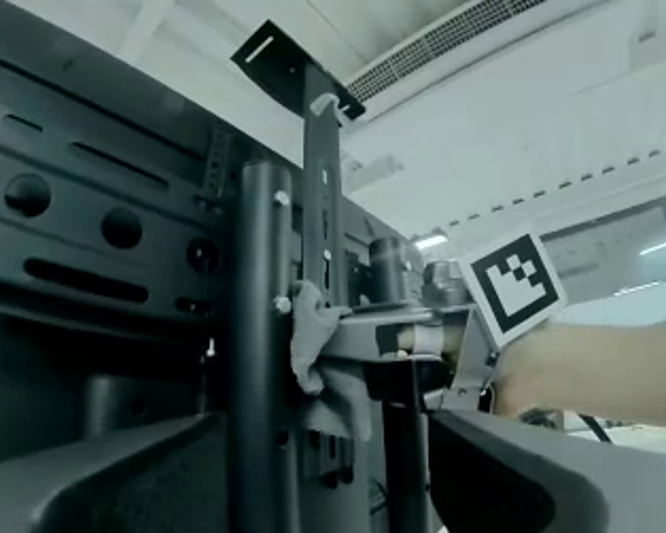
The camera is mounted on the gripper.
Tell me the distance between the camera and the spot at (x=391, y=9).
[A] 2.10 meters [B] 1.30 meters

[B]

Tell me the distance between the camera and the spot at (x=323, y=243).
[A] 0.55 meters [B] 0.82 meters [C] 0.25 meters [D] 0.37 meters

[D]

Tell me the distance between the camera and the spot at (x=588, y=285).
[A] 2.93 meters [B] 6.23 meters [C] 0.65 meters [D] 1.38 meters

[A]

